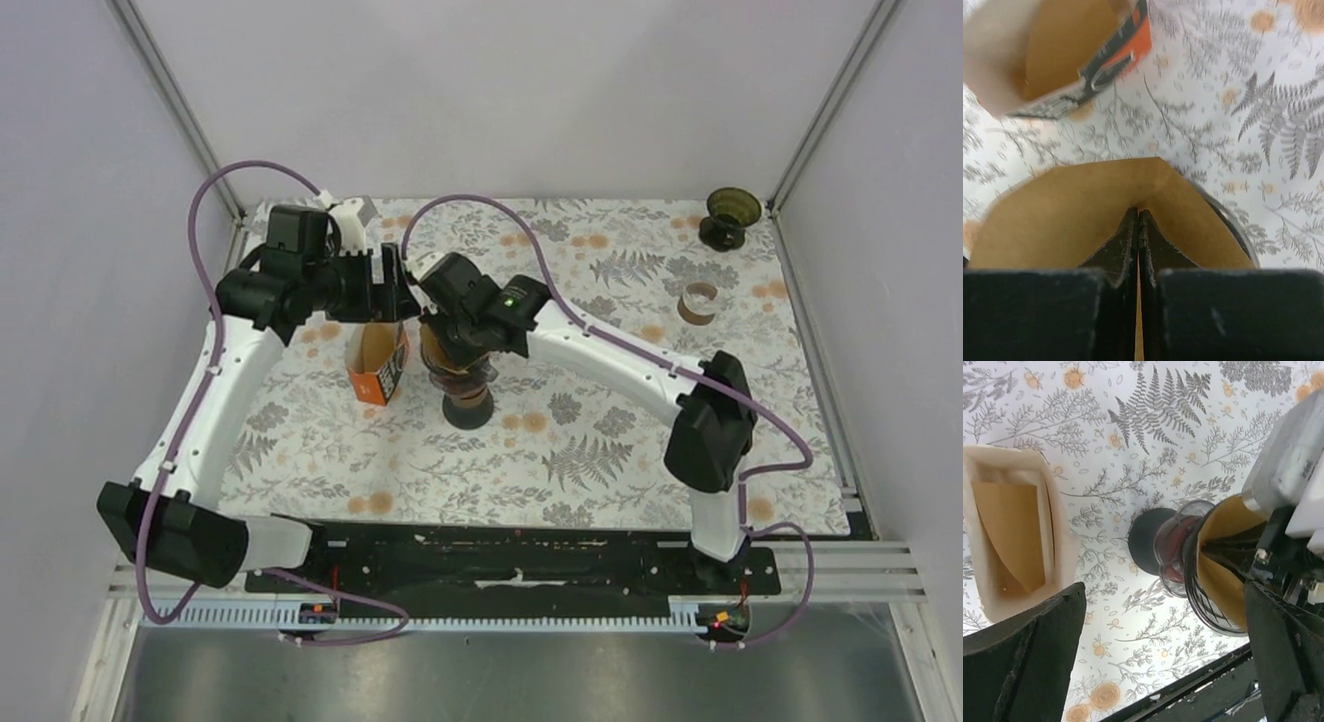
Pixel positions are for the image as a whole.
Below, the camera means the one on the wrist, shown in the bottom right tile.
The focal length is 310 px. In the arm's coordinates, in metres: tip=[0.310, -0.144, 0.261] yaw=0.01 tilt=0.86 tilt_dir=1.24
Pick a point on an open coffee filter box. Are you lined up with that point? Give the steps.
Open coffee filter box: at (1013, 541)
Going straight down, the gripper lands at: (1092, 552)
Error right in the picture ≈ -0.083 m
Error up in the picture ≈ 0.019 m
Picture right, in the arm's axes = (cos(yaw), sin(yaw)) = (cos(0.01), sin(0.01)) = (1.000, 0.010)
Picture up, in the arm's axes = (-sin(yaw), cos(yaw)) = (-0.010, 1.000)
Move = error right × picture right + error up × picture up = -0.083 × (1.000, 0.010) + 0.019 × (-0.010, 1.000) = (-0.083, 0.018) m
Goal = tip + move = (0.310, -0.144) + (-0.083, 0.018) = (0.227, -0.126) m
Length of the move = √((-0.083)² + 0.018²) = 0.085 m
Lined up (within 0.02 m)? 0.085 ≥ 0.02, so no
